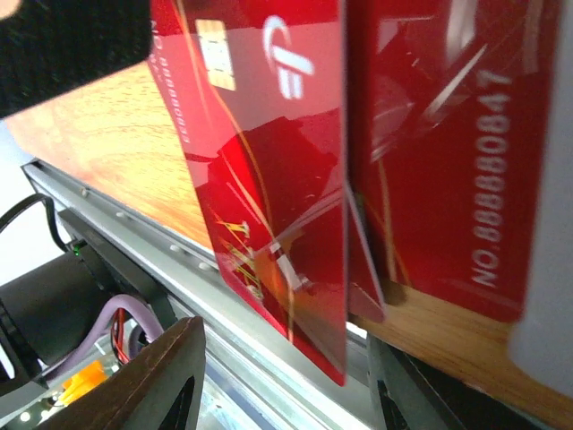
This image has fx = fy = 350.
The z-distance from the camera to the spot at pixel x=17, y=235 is 486 mm.
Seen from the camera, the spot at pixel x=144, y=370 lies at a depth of 65 mm.
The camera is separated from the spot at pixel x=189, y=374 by 86 mm.
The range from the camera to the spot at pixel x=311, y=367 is 110 mm.
